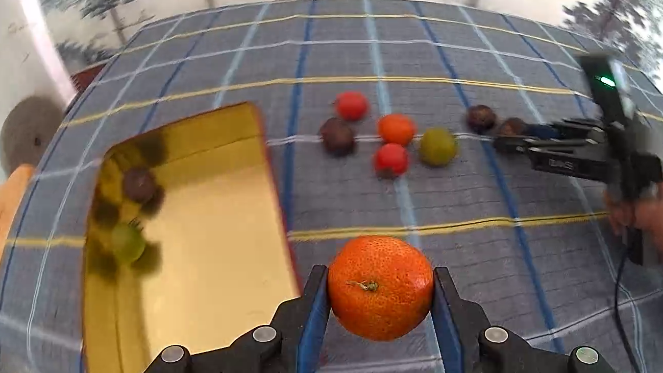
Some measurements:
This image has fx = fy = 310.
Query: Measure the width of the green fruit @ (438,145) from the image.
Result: About 1.4 inches.
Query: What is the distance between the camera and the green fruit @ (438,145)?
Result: About 11.2 inches.
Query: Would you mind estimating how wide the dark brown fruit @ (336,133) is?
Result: About 1.2 inches.
